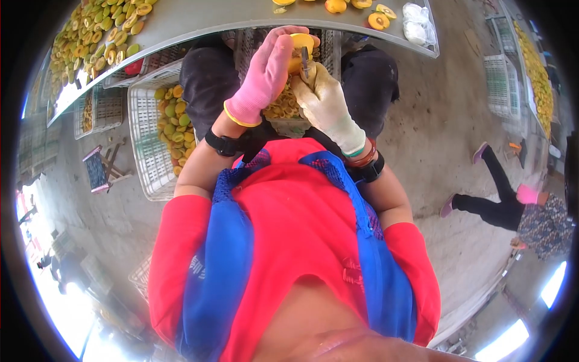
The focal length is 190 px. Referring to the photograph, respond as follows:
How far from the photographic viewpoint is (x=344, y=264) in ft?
0.652

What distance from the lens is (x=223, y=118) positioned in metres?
0.260

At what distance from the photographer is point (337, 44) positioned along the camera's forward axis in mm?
492

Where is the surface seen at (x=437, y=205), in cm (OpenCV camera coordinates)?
(100.1, 18.4, 103.4)

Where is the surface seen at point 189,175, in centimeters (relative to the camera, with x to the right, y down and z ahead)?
(-19.3, -0.8, 29.0)

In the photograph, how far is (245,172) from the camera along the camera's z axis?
0.338 metres

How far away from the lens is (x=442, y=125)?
34.06 inches

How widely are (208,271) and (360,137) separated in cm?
27.1

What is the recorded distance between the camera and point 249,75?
21.8 cm

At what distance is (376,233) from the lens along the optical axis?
241 millimetres

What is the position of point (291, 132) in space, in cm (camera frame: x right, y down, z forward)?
(-2.8, -21.7, 83.6)

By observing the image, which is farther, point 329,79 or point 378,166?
point 378,166

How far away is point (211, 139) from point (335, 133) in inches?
7.77

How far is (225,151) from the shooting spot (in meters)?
0.286

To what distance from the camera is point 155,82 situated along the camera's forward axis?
0.558m

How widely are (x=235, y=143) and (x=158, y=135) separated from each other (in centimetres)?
72.2

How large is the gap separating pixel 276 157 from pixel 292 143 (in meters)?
0.060

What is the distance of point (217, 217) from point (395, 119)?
3.183 ft

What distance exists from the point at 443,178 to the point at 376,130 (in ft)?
3.206
